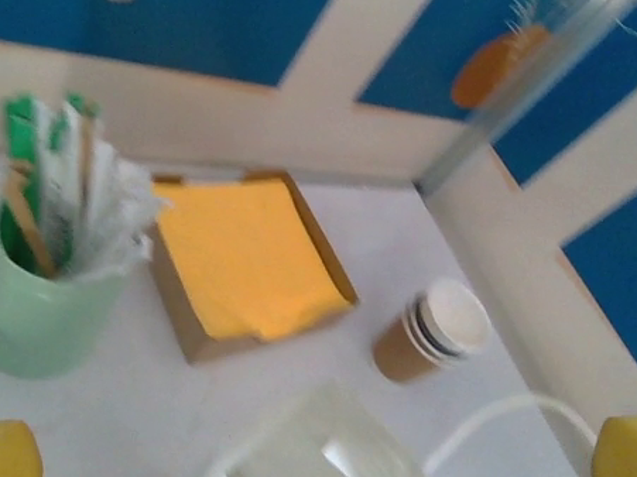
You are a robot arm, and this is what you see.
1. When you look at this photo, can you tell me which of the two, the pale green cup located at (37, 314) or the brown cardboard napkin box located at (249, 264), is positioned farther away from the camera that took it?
brown cardboard napkin box
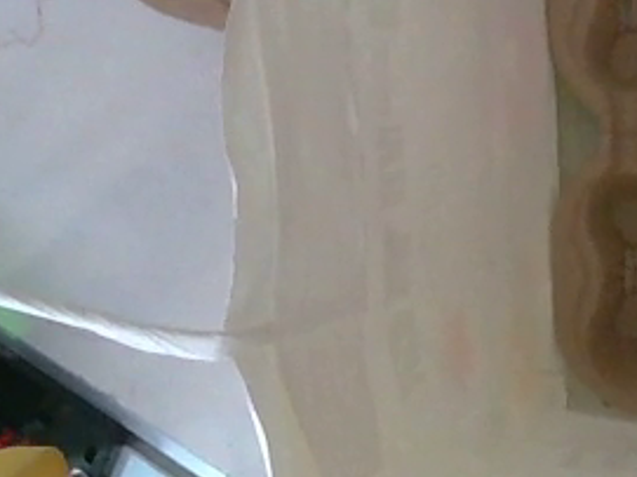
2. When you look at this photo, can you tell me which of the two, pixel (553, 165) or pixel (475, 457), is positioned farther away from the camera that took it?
pixel (553, 165)
